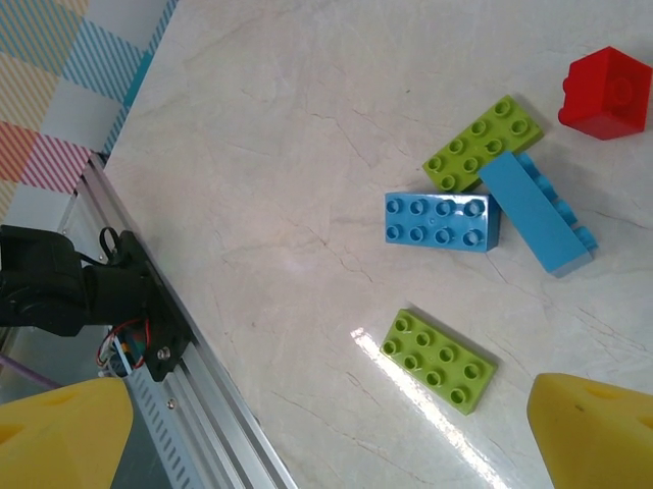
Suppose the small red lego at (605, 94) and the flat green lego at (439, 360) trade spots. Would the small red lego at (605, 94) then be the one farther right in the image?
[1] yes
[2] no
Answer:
2
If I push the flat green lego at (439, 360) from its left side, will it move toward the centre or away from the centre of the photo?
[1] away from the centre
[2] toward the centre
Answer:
1
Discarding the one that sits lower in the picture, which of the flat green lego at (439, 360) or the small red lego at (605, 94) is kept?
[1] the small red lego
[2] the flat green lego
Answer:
1
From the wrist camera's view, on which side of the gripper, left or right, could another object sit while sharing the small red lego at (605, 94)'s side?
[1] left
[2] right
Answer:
2
